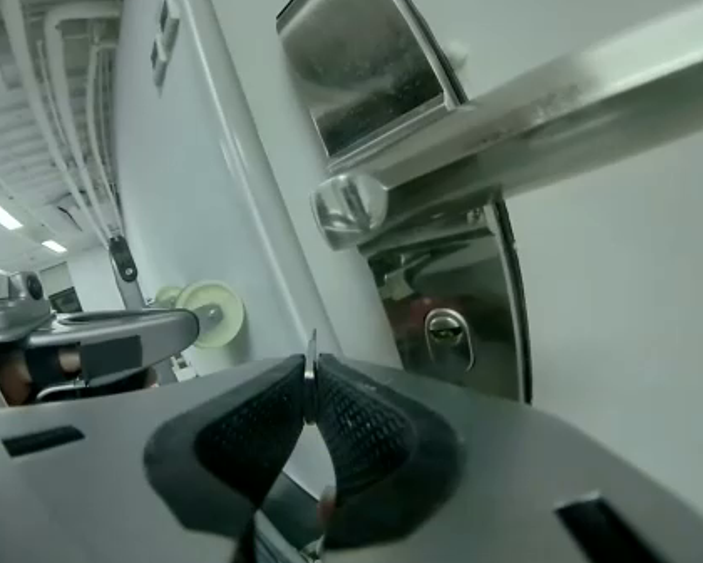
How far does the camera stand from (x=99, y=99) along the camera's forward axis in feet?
2.750

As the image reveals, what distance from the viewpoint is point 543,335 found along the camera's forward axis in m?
0.111

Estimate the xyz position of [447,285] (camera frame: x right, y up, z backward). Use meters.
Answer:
(0.047, -0.003, -0.122)

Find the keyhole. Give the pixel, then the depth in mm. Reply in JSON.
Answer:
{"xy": [444, 335], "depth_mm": 135}

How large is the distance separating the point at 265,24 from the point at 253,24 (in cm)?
1.5

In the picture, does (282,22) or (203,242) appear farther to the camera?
(203,242)

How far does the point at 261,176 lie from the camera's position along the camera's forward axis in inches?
8.61

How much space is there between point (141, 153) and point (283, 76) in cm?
94.9

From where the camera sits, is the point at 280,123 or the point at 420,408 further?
the point at 280,123

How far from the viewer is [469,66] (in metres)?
0.077

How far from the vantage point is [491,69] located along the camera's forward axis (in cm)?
7.3

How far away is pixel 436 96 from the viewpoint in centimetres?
8.5

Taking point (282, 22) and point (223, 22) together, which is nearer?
point (282, 22)

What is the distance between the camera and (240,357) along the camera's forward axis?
0.594 m

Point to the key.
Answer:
(308, 374)

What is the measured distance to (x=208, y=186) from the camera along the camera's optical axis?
1.133ft

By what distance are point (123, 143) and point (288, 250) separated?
152.9 cm

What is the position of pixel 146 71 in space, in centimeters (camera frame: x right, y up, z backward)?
(-52.1, 52.3, -37.9)

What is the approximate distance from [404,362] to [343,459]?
0.268ft
